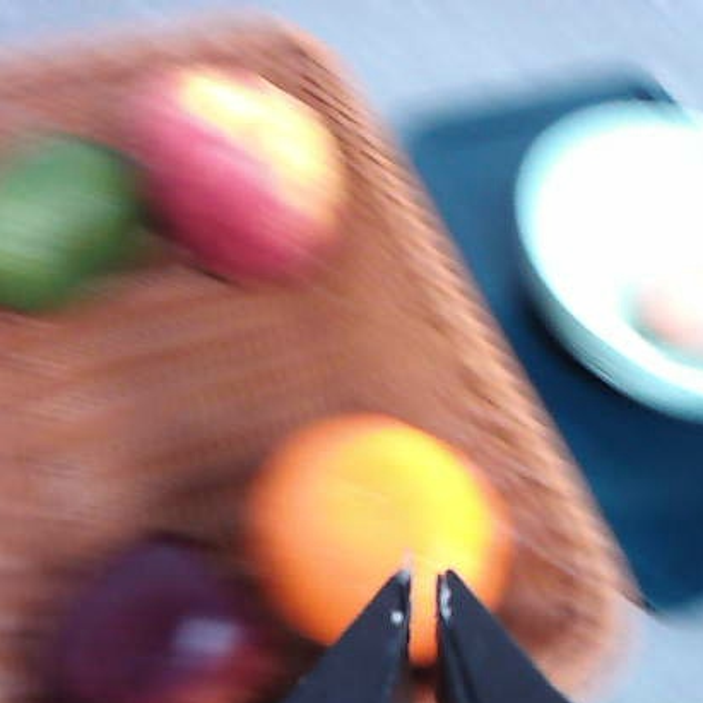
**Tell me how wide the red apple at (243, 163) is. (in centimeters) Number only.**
7.8

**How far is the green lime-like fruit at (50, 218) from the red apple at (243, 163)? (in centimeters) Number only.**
7.2

